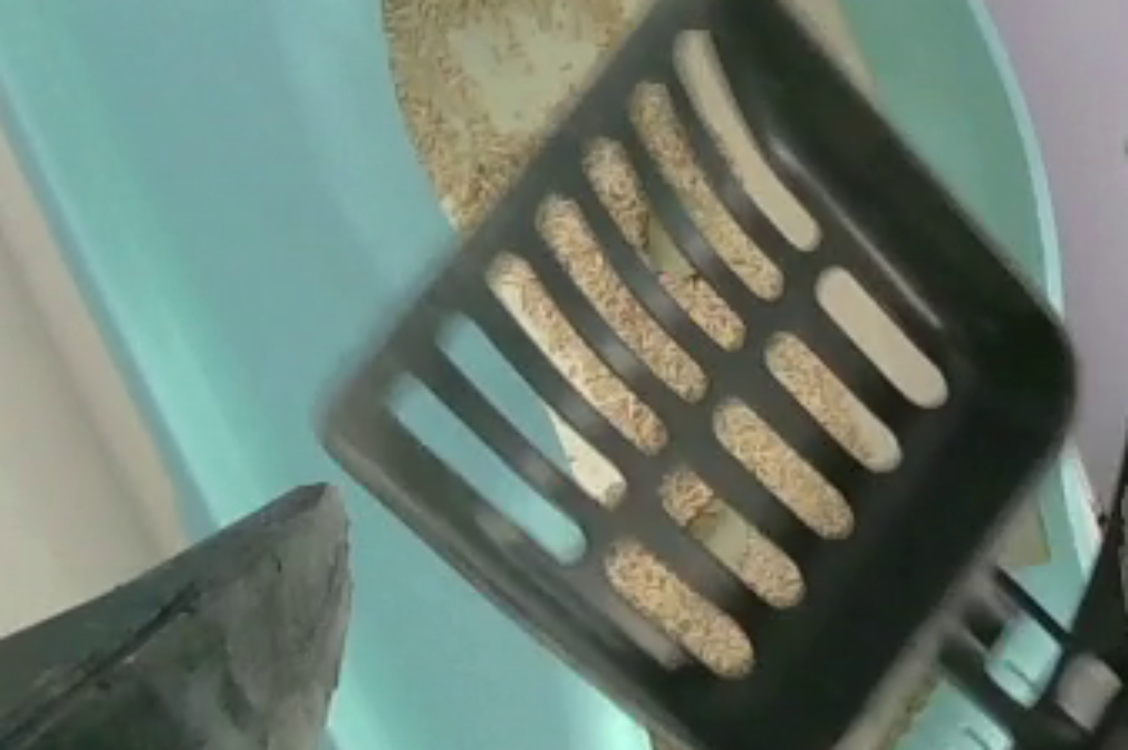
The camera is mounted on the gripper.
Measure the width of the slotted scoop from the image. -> ~10.8cm
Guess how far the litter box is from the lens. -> ~26.8cm
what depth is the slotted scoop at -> ~23.1cm
